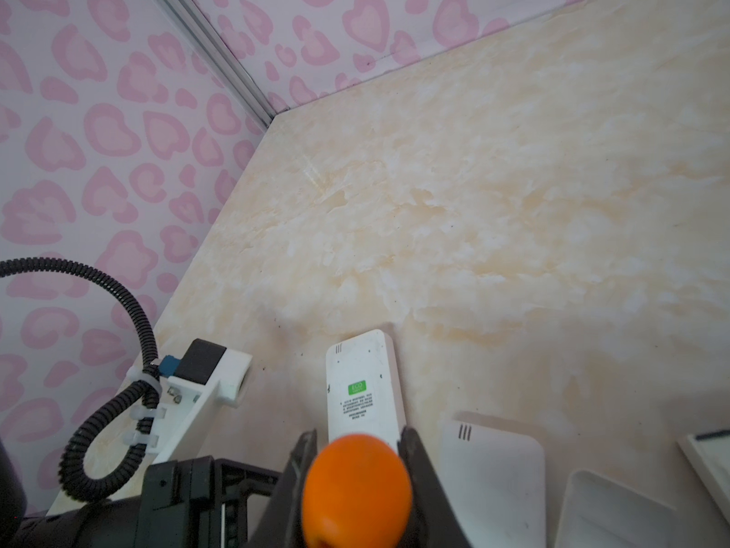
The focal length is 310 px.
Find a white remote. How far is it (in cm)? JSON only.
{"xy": [362, 379], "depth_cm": 22.3}
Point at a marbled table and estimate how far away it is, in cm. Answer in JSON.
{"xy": [511, 213], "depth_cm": 24.2}
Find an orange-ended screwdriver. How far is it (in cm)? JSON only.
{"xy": [355, 489], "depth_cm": 6.4}
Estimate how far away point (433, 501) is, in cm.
6.6
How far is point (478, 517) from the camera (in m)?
0.154
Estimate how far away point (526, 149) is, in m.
0.263
